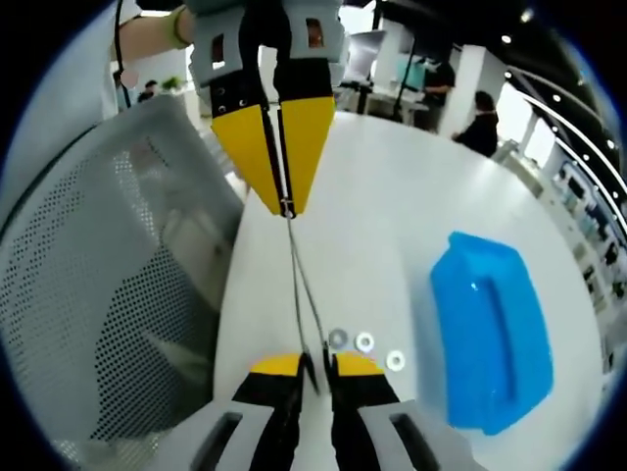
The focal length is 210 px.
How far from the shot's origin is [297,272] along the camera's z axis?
0.176 m

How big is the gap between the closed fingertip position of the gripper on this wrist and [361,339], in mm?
36

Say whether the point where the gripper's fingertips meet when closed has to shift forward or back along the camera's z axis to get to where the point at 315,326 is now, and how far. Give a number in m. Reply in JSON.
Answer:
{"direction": "forward", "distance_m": 0.023}

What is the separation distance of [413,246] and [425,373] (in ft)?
0.440

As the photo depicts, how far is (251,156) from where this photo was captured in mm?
69

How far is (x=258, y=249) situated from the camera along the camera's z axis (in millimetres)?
187

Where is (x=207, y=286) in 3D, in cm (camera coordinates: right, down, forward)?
(-9.8, 3.1, 16.6)

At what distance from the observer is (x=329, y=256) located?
0.192m

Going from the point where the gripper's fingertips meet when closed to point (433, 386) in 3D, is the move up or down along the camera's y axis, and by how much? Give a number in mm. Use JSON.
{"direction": "down", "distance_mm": 46}

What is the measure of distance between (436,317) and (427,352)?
0.118ft

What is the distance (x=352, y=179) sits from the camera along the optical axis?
28.3 cm

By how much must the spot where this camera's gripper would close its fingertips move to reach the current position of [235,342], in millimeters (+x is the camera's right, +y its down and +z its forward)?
(-63, 5, 7)

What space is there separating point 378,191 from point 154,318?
0.289 metres

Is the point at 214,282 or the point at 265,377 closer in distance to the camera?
the point at 265,377

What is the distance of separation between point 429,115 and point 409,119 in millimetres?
273

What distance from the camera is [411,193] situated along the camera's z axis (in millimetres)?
282

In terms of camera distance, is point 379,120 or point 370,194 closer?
point 370,194

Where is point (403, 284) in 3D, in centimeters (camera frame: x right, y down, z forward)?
(8.1, 3.1, 18.1)

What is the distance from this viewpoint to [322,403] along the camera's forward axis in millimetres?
113

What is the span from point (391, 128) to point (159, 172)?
618 mm

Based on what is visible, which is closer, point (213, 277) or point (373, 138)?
point (213, 277)

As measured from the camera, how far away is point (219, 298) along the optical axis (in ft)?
0.579

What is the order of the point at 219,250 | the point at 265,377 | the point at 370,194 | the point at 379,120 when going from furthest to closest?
1. the point at 379,120
2. the point at 370,194
3. the point at 219,250
4. the point at 265,377

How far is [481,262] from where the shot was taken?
173mm

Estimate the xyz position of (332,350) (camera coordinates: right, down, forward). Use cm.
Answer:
(1.2, 7.2, 13.8)

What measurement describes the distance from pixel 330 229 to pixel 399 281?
87mm

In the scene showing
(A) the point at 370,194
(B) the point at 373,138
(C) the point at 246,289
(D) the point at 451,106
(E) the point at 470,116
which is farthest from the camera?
(D) the point at 451,106
